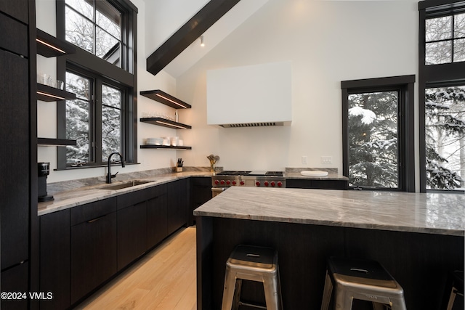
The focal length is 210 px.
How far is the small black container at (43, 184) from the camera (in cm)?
155.0
